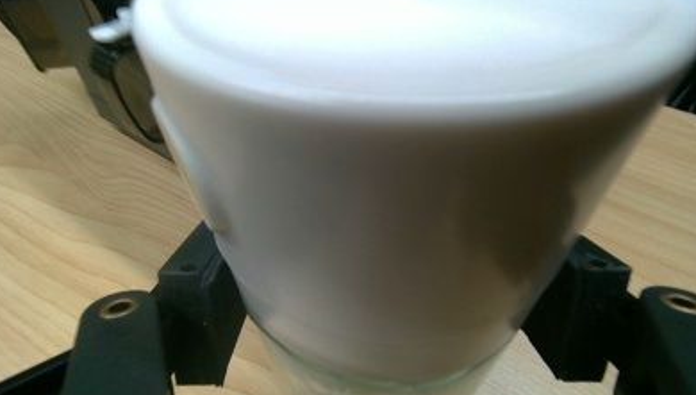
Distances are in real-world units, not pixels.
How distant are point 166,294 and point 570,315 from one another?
2.89 inches

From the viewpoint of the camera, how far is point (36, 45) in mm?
235

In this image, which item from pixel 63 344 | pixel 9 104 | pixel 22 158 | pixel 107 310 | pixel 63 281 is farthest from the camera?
pixel 9 104

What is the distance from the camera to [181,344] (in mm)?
69

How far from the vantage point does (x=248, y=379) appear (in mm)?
159

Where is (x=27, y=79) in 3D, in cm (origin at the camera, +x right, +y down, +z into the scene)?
(-25.1, -9.3, 29.6)

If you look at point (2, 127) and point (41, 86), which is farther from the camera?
point (41, 86)

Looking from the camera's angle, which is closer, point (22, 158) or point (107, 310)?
point (107, 310)

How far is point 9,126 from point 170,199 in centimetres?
14.3

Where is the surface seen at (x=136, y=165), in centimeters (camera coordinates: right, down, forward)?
(-13.4, -2.0, 24.1)

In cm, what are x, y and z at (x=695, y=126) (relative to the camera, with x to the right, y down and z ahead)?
(26.5, -5.5, 30.1)

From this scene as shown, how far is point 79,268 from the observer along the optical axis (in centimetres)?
18.9

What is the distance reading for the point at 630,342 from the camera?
68 mm

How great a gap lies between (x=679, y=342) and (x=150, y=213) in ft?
0.738

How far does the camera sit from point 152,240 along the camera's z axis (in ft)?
0.668

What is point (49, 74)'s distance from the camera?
30.2cm

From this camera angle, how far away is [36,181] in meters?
0.227

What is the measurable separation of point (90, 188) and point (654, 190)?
34.9 cm

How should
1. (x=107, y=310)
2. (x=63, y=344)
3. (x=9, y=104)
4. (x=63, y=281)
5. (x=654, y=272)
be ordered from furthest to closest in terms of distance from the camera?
(x=9, y=104), (x=654, y=272), (x=63, y=281), (x=63, y=344), (x=107, y=310)

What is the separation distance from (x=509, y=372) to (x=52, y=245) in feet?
0.759

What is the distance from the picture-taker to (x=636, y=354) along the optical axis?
2.58 inches

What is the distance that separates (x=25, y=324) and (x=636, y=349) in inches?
8.70

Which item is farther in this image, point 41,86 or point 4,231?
point 41,86
